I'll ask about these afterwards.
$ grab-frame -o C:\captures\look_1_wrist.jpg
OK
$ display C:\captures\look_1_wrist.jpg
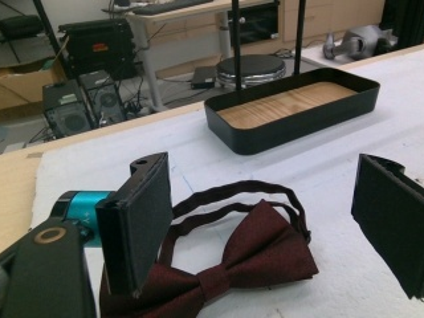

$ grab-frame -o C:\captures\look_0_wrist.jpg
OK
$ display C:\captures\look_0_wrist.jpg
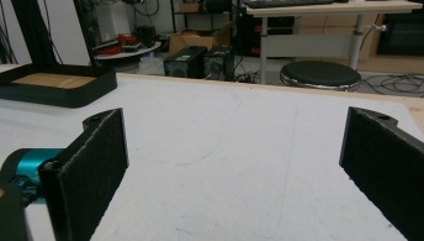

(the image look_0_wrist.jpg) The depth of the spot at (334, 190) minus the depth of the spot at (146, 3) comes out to -2.93 m.
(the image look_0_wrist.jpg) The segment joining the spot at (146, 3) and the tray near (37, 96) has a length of 3.12 m.
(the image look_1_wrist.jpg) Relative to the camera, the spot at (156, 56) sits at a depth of 1.80 m.
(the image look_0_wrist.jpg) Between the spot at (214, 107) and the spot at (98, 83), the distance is 0.18 m.
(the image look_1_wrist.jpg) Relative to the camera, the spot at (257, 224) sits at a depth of 0.18 m.
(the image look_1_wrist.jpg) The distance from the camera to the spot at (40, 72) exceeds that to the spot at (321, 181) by 1.81 m.
